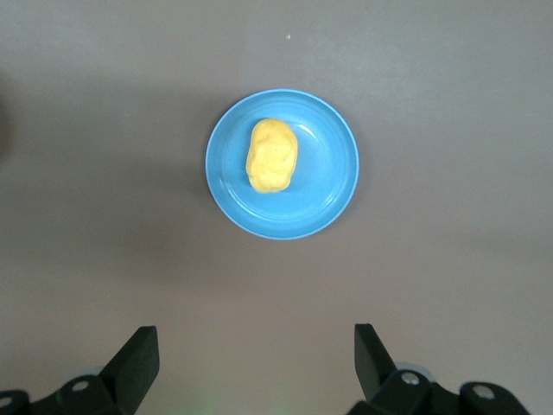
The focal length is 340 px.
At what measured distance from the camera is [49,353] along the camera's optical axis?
586 mm

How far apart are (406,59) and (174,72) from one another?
0.288m

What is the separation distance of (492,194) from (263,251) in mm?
328

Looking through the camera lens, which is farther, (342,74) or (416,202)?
(416,202)

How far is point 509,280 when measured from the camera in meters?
0.492

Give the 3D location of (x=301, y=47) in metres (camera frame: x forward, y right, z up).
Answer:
(0.404, 0.027, 0.195)

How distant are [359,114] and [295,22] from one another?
0.134 metres

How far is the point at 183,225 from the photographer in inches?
19.36

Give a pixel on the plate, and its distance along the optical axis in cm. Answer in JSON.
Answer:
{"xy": [327, 181], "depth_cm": 45.3}

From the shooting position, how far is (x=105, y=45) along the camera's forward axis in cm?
41.5

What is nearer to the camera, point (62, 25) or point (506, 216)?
point (62, 25)

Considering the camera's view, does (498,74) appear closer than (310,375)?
Yes

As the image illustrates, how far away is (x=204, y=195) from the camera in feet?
1.559

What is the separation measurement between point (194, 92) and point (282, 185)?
165mm

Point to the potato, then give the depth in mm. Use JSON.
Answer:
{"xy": [272, 156], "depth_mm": 406}

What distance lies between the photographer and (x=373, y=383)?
0.386ft

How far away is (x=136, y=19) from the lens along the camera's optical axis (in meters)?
0.404

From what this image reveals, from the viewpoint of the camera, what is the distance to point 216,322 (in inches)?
21.42

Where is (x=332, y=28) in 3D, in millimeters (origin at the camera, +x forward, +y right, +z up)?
(395, 64, 215)
